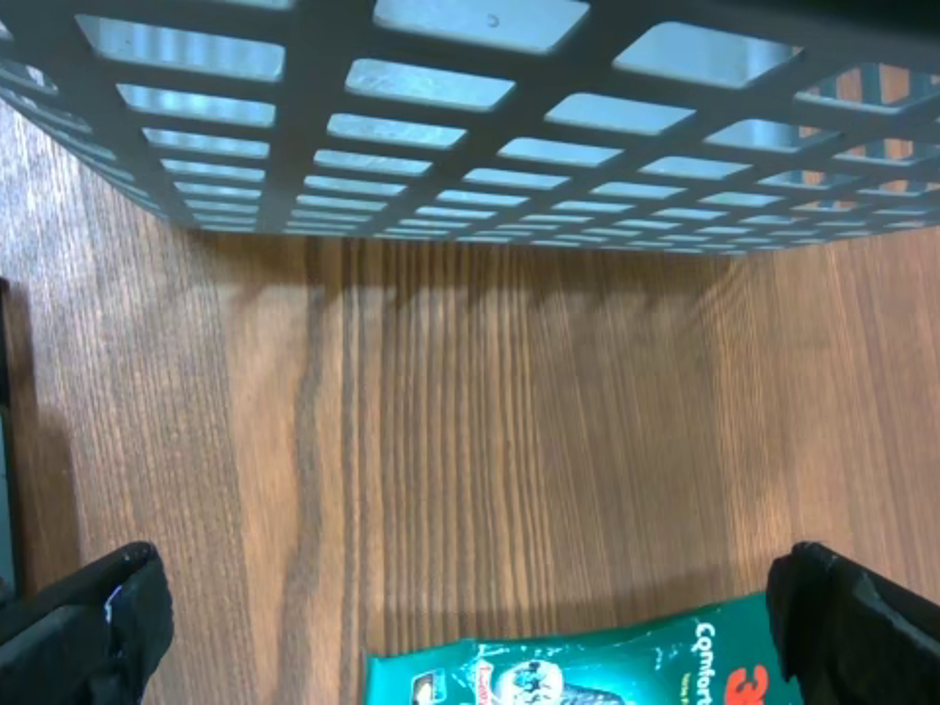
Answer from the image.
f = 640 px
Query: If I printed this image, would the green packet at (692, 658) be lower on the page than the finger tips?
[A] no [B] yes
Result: [B]
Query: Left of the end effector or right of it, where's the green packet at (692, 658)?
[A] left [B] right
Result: [B]
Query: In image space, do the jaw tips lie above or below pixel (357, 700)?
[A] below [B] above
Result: [B]
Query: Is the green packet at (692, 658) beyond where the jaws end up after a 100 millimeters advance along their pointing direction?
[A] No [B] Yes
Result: [B]
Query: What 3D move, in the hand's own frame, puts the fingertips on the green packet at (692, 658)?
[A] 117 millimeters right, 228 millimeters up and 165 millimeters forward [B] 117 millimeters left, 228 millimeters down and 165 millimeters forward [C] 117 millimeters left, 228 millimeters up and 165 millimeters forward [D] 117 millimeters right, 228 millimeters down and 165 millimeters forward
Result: [D]
